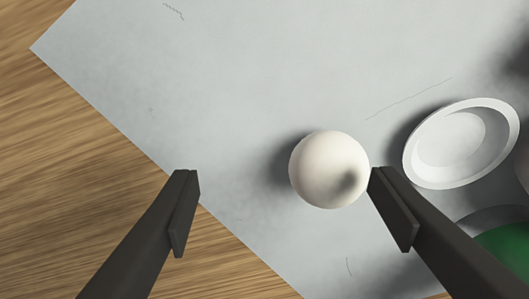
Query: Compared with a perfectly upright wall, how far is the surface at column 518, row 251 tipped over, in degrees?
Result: 0
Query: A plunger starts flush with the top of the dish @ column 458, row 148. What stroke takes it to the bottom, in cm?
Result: 0.7
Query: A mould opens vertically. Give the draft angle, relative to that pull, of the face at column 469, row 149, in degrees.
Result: 90
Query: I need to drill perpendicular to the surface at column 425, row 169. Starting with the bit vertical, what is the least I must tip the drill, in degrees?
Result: 37
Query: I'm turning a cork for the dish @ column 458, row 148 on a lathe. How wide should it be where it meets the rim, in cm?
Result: 4.9
